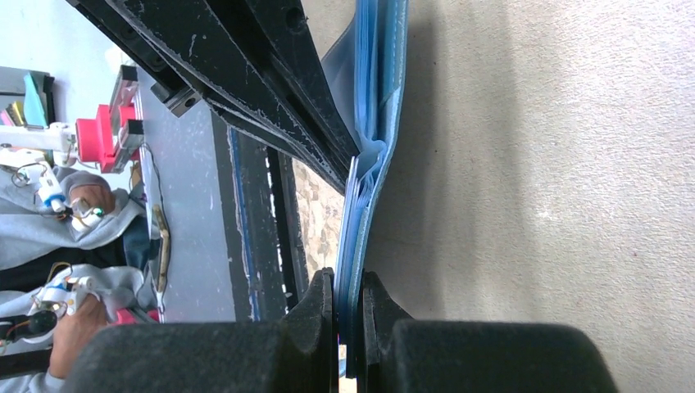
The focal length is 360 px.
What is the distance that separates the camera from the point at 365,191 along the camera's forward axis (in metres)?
0.12

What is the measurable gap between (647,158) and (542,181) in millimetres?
31

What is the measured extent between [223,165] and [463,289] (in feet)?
0.95

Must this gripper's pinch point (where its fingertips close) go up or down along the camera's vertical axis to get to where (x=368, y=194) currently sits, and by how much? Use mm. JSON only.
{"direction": "up", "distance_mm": 38}

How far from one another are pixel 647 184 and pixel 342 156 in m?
0.11

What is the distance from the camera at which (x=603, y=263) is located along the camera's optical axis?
0.387ft

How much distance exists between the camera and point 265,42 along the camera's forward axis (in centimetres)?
12.9

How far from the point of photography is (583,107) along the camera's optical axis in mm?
119

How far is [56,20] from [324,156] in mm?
3110

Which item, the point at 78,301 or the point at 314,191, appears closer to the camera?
the point at 314,191

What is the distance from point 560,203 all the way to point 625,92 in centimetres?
4.0

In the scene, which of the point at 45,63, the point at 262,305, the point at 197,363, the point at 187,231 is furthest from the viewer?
the point at 45,63

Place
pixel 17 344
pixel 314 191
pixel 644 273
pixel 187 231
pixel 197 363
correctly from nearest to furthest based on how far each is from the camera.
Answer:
pixel 197 363 < pixel 644 273 < pixel 314 191 < pixel 187 231 < pixel 17 344

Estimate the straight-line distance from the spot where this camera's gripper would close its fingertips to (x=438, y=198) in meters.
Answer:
0.06

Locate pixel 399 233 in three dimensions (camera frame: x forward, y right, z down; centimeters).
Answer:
(19.1, 2.5, 1.8)

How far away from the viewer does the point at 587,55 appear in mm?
116

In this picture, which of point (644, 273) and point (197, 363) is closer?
point (197, 363)

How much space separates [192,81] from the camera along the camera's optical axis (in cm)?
14.7

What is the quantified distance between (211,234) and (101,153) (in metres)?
0.72

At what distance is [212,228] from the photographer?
1.354ft

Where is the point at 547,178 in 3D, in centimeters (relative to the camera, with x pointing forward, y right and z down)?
(13.0, 7.1, -0.8)

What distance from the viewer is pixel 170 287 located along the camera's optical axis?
619 millimetres

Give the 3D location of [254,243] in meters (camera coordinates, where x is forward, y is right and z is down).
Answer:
(0.330, -0.092, 0.040)

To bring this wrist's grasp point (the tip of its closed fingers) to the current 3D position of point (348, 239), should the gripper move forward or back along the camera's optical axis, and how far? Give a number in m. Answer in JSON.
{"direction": "back", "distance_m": 0.027}

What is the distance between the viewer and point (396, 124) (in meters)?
0.12

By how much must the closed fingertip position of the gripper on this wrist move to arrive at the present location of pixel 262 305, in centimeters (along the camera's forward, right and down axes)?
(18.3, -8.2, 6.2)

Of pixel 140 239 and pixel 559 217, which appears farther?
pixel 140 239
